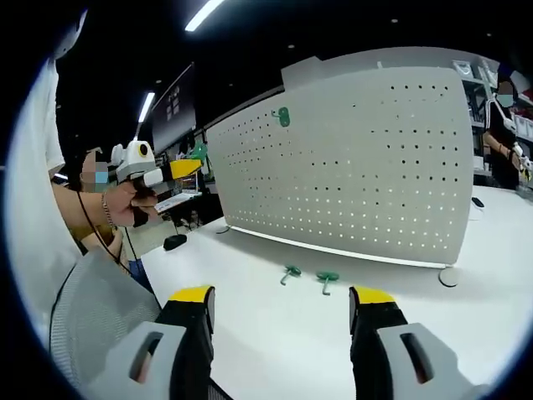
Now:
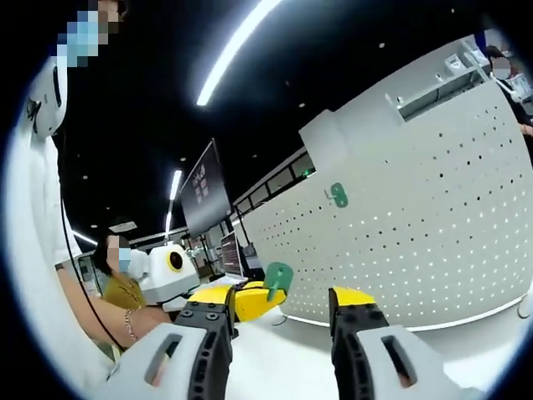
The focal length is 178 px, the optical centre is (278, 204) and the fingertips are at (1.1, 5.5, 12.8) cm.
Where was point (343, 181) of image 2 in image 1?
[290, 107]
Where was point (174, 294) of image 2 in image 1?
[140, 170]
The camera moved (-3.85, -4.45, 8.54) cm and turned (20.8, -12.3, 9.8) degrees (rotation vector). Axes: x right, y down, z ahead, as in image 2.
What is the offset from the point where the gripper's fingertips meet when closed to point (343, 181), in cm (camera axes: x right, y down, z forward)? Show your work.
Match in image 1: (290, 107)
Lens distortion: too large to triangulate
Depth by eye ≈ 29.5 cm
Right of the camera ≈ 11.4 cm
Down from the camera ≈ -4.1 cm
From the fingertips = (right, down, depth) - fingertips = (11.4, -4.1, 29.5) - (1.1, 5.5, 12.8) = (10.3, -9.6, 16.7) cm
If I closed now, would that point be between the fingertips? no
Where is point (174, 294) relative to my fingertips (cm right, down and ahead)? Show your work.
Match in image 1: (140, 170)
Lens distortion: too large to triangulate
Depth by eye ≈ 15.9 cm
Right of the camera ≈ -11.9 cm
Down from the camera ≈ 10.3 cm
From the fingertips = (right, down, depth) - fingertips = (-11.9, 10.3, 15.9) - (1.1, 5.5, 12.8) = (-13.0, 4.8, 3.1) cm
If I closed now, would that point be between the fingertips? no
